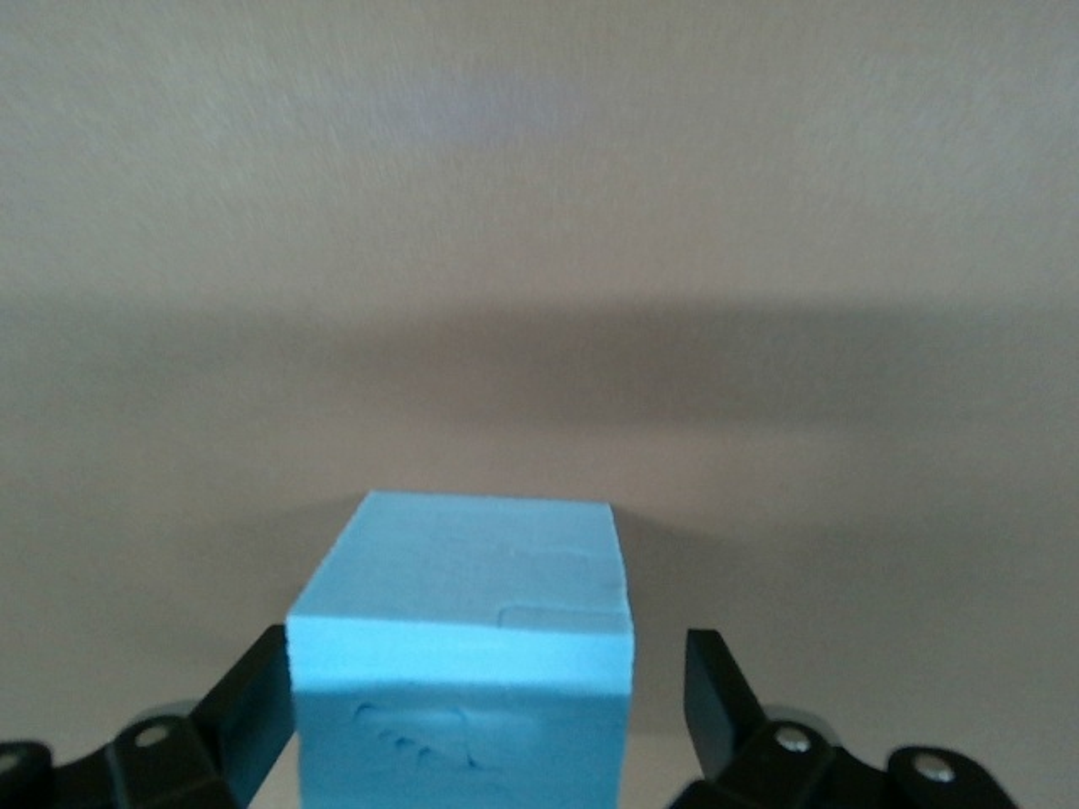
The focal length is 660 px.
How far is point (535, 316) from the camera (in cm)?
15.2
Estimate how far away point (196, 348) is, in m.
0.15
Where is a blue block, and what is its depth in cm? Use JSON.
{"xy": [459, 631], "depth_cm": 11.0}
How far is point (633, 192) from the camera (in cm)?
14.6
